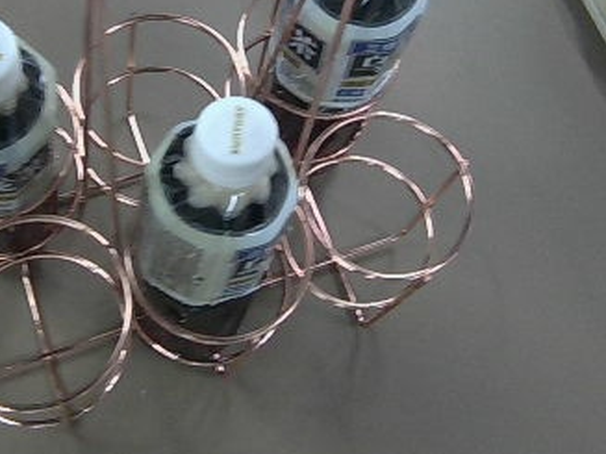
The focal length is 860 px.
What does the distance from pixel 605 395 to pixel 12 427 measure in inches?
13.46

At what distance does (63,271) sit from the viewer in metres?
0.492

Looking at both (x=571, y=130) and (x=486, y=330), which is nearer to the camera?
(x=486, y=330)

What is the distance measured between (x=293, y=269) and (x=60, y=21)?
0.223 metres

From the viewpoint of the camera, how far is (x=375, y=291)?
52.9cm

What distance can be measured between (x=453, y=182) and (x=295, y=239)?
0.372ft

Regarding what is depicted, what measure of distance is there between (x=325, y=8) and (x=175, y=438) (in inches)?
9.70

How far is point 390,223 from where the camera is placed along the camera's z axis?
0.545 meters

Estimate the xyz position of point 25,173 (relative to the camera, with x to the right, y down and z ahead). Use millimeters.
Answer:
(-116, -22, 350)

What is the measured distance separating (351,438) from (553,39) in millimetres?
315

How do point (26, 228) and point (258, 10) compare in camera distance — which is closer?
point (26, 228)

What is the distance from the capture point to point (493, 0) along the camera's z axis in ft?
2.033

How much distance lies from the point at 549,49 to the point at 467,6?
64mm

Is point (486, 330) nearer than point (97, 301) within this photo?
No

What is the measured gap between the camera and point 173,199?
1.083 ft

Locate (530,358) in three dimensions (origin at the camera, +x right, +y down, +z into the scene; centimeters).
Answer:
(13.4, 7.7, 53.4)

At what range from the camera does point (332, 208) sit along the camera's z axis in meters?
0.541

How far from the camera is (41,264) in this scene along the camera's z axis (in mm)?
491

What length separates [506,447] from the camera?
1.684ft

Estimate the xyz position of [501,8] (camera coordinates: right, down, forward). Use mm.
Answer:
(141, -156, 618)

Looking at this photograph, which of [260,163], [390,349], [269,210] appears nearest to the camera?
[260,163]

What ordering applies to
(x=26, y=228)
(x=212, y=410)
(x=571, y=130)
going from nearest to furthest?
(x=26, y=228) → (x=212, y=410) → (x=571, y=130)

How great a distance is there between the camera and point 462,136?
57.7cm
